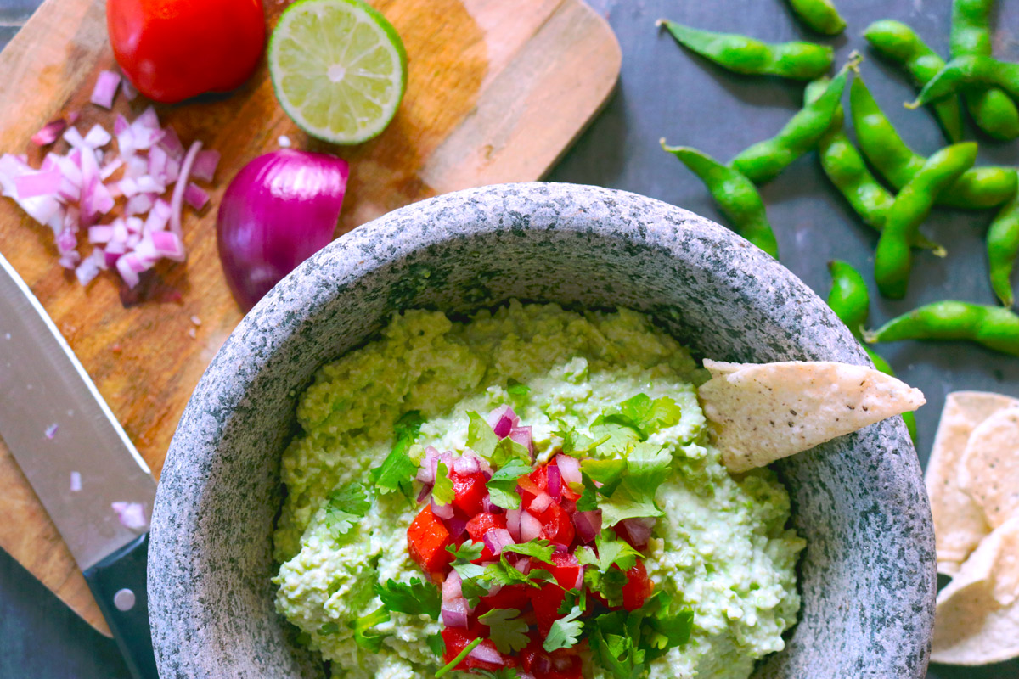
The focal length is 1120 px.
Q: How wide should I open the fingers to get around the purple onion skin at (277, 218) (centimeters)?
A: 3.9 centimeters
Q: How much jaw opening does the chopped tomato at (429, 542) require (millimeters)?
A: 12 millimeters
